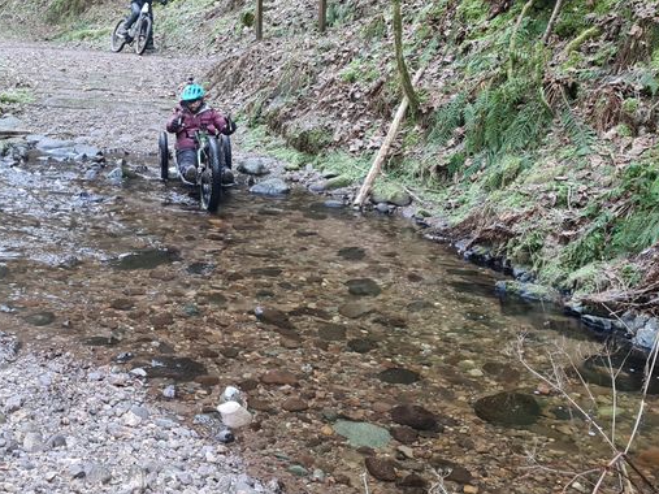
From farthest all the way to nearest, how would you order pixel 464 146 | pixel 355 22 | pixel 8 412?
pixel 355 22, pixel 464 146, pixel 8 412

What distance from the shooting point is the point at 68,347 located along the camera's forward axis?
4772 mm

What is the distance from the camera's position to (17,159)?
10718 mm

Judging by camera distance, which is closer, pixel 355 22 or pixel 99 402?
pixel 99 402

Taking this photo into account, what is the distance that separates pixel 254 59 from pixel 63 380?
36.5 feet

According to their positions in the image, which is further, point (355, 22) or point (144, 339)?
point (355, 22)

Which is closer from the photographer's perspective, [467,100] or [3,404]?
[3,404]

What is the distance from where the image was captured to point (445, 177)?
9.05m

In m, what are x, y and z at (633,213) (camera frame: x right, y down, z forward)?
(2.42, -0.27, 6.56)

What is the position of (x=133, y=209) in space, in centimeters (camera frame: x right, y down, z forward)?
(-224, -42, 851)

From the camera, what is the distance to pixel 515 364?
17.1 feet

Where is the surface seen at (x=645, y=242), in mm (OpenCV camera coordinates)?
(2379, -40, 6238)

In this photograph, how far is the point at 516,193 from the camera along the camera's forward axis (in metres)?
7.63

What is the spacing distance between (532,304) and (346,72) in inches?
250

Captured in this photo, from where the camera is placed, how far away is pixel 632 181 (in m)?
6.80

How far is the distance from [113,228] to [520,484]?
17.1ft

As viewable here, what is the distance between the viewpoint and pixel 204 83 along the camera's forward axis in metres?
15.4

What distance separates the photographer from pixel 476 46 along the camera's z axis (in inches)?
405

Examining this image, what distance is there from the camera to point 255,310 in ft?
19.0

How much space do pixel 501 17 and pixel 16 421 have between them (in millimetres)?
8671

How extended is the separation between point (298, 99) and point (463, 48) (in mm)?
2790

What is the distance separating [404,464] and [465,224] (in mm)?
4357

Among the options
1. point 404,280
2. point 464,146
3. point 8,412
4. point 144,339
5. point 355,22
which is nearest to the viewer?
point 8,412
